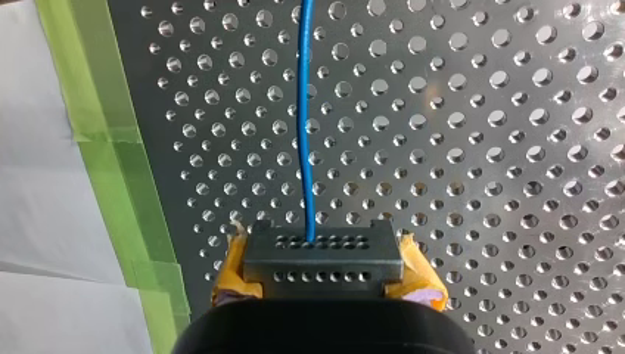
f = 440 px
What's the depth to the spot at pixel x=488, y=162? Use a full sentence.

The picture puts the spot at pixel x=488, y=162 at a depth of 243 mm.

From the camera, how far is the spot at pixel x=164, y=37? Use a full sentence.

The spot at pixel x=164, y=37 sits 257 mm from the camera.

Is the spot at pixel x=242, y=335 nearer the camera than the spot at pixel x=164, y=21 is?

yes

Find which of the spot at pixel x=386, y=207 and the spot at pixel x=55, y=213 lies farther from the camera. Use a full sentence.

In terms of distance to the camera, between the spot at pixel x=386, y=207 and the spot at pixel x=55, y=213 the larger belongs to the spot at pixel x=55, y=213.

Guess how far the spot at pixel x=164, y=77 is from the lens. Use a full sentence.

The distance from the camera to the spot at pixel x=164, y=77 is 268 mm.

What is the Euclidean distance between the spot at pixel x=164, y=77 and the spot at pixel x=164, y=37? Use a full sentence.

Taking depth into account, the spot at pixel x=164, y=77 and the spot at pixel x=164, y=37 are 23 mm apart.

